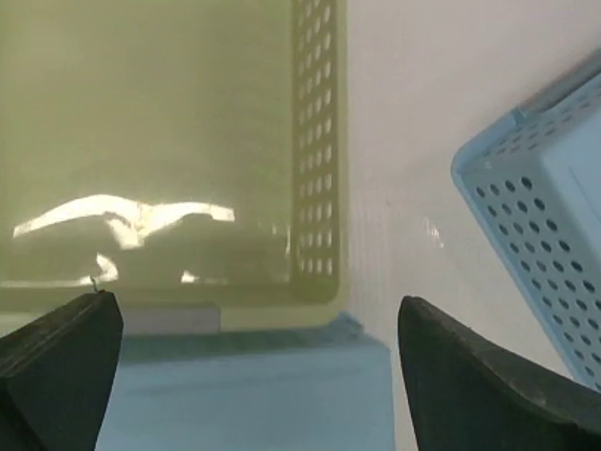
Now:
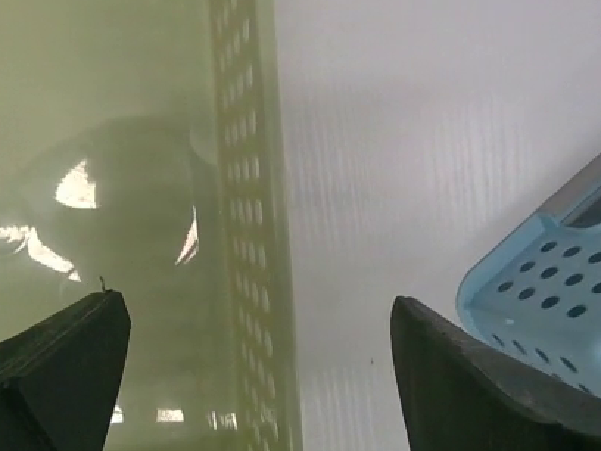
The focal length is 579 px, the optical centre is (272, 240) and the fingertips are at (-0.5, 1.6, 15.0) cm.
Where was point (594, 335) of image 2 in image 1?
[541, 151]
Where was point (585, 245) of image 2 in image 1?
[541, 122]
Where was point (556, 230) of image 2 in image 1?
[523, 121]
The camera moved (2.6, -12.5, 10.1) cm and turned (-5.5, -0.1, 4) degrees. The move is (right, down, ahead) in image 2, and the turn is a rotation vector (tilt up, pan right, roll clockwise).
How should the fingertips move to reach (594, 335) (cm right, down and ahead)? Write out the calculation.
Match in image 1: (541, 151)
Lens distortion: small
Without the rotation = (541, 151) rotated by (5.5, 0.1, -4) degrees = (539, 74)
Shift in y = 74 - 335 = -261 px
Pixels from centre = 74 - 240 = -166 px
Depth = (focal length · move down - pixels from centre · move ahead) / shift = (579 · (-12.5) - (-166) · 10.1) / (-261) = (-7237.5 - (-1676.6)) / (-261) = -5560.9 / (-261) = 21.3 cm
Right of the camera ≈ 12.0 cm
Down from the camera ≈ 3.5 cm
From the fingertips = (right, down, depth) - fingertips = (12.0, 3.5, 21.3) - (-0.5, 1.6, 15.0) = (12.5, 1.9, 6.3) cm
Between the fingers? no
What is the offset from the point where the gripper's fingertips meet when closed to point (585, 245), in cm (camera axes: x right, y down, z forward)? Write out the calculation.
Match in image 1: (541, 122)
Lens distortion: small
Without the rotation = (541, 122) rotated by (5.5, 0.1, -4) degrees = (538, 43)
Shift in y = 43 - 245 = -202 px
Pixels from centre = 43 - 240 = -197 px
Depth = (focal length · move down - pixels from centre · move ahead) / shift = (579 · (-12.5) - (-197) · 10.1) / (-202) = (-7237.5 - (-1989.7)) / (-202) = -5247.8 / (-202) = 26.0 cm
Right of the camera = (x - centre x) · depth / focal length = (585 - 272) · 26.0 / 579 = 14.1 cm
Down from the camera = (y - centre y) · depth / focal length = (245 - 240) · 26.0 / 579 = 0.2 cm
From the fingertips = (right, down, depth) - fingertips = (14.1, 0.2, 26.0) - (-0.5, 1.6, 15.0) = (14.6, -1.4, 11.0) cm
Between the fingers? no
